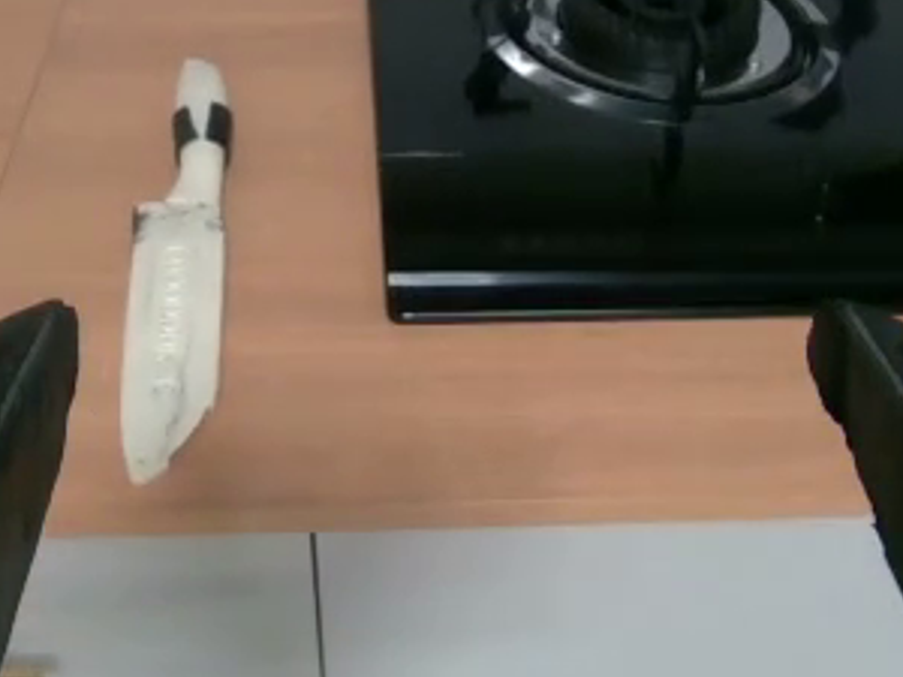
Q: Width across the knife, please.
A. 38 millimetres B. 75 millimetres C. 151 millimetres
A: A
